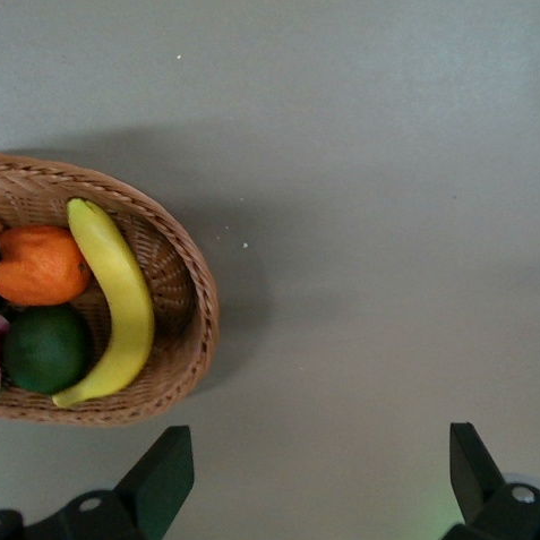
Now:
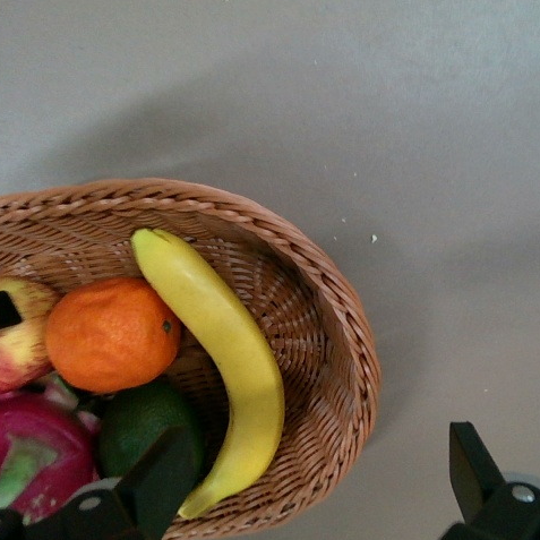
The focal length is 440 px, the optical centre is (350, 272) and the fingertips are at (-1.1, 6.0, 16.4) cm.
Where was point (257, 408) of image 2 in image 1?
[130, 341]
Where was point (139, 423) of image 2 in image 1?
[40, 331]
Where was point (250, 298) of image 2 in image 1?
[146, 263]
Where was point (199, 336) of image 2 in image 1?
[100, 281]
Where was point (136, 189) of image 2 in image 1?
[80, 174]
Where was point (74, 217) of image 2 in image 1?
[29, 179]
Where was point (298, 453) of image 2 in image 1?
[154, 379]
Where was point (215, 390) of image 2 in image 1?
[104, 322]
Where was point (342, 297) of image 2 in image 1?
[203, 280]
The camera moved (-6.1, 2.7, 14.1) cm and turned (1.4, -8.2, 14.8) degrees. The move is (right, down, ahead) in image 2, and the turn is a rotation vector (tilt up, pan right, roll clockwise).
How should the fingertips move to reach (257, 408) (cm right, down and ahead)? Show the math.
In image 1: (130, 341)
Lens distortion: small, but there's too little parallax to triangulate reliably
Estimated depth ≈ 28.2 cm
Right of the camera = (x − centre x) × depth / focal length = (257 − 350) × 28.2 / 440 = -6.0 cm
Down from the camera = (y − centre y) × depth / focal length = (408 − 272) × 28.2 / 440 = 8.7 cm
Offset = (right, down, depth) − fingertips = (-6.0, 8.7, 28.2) − (-1.1, 6.0, 16.4) = (-4.9, 2.7, 11.8) cm
Between the fingers? no
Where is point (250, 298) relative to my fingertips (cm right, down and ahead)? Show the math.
In image 1: (146, 263)
Lens distortion: small, but there's too little parallax to triangulate reliably
Estimated depth ≈ 31.2 cm
Right of the camera = (x − centre x) × depth / focal length = (250 − 350) × 31.2 / 440 = -7.1 cm
Down from the camera = (y − centre y) × depth / focal length = (298 − 272) × 31.2 / 440 = 1.8 cm
Offset = (right, down, depth) − fingertips = (-7.1, 1.8, 31.2) − (-1.1, 6.0, 16.4) = (-6.0, -4.2, 14.8) cm
Between the fingers? no
